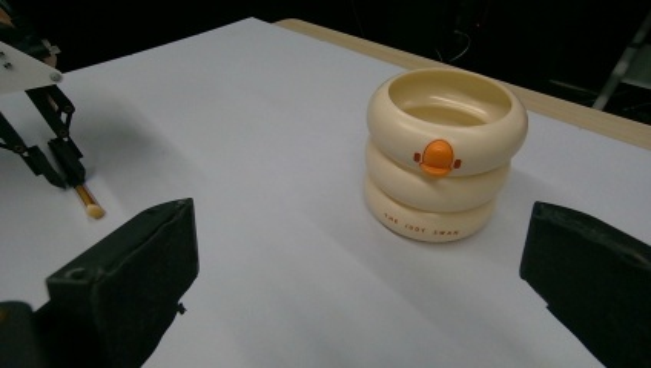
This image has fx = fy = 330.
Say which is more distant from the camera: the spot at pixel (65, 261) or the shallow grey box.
I can't tell, because I don't see any shallow grey box.
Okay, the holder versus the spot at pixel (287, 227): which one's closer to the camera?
The holder, by the look of it.
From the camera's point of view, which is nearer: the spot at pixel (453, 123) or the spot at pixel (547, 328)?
That would be the spot at pixel (547, 328).
